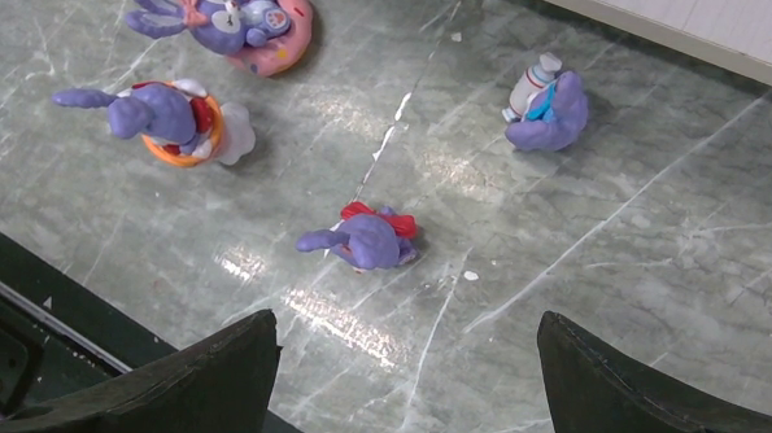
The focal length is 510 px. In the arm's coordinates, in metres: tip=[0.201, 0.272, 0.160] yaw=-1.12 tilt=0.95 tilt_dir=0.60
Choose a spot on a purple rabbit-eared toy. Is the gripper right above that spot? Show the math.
Purple rabbit-eared toy: pixel (238, 17)
Going straight down, the gripper lands at: (472, 309)
Offset right in the image ≈ -0.128 m
Offset up in the image ≈ 0.165 m
Image right, in the arm's axes = (cos(yaw), sin(yaw)) = (cos(-1.12), sin(-1.12)) = (0.436, -0.900)
Image up, in the arm's axes = (-sin(yaw), cos(yaw)) = (0.900, 0.436)
Move = offset right × image right + offset up × image up = -0.128 × (0.436, -0.900) + 0.165 × (0.900, 0.436) = (0.093, 0.187) m
New position = tip + move = (0.201, 0.272) + (0.093, 0.187) = (0.294, 0.459) m
Length of the move = √(0.093² + 0.187²) = 0.209 m
Lined up (within 0.02 m)? 0.209 ≥ 0.02, so no
